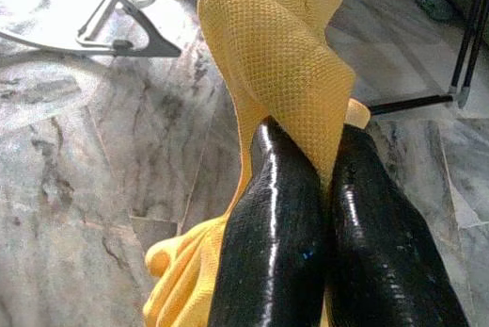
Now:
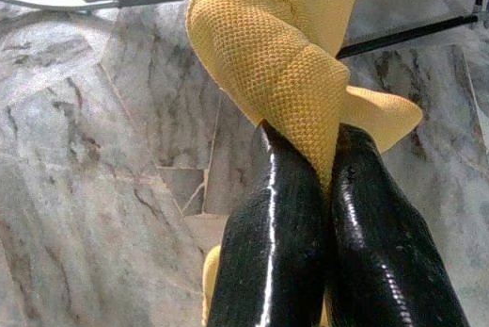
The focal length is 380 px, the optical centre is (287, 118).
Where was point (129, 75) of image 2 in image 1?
[114, 120]
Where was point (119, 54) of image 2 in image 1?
[108, 98]
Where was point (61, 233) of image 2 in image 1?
[17, 280]
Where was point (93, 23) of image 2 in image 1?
[86, 66]
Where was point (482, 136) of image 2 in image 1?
[454, 211]
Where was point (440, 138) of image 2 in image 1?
hidden
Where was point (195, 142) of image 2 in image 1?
[171, 194]
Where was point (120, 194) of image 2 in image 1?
[87, 242]
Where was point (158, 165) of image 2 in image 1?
[131, 214]
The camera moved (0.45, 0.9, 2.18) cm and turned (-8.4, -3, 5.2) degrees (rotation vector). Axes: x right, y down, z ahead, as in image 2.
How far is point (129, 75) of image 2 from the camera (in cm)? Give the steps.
Match in image 1: (114, 120)
Lens distortion: small
Corrected for the turn = (114, 120) rotated by (8.4, 3, -5.2) degrees = (135, 79)
Disparity in x = 135 − 129 = 6 px, too small to triangulate
Depth ≈ 87.2 cm
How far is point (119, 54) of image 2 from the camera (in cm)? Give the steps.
Match in image 1: (108, 98)
Lens distortion: small
Corrected for the turn = (108, 98) rotated by (8.4, 3, -5.2) degrees = (126, 58)
Disparity in x = 126 − 119 = 7 px, too small to triangulate
Depth ≈ 89.9 cm
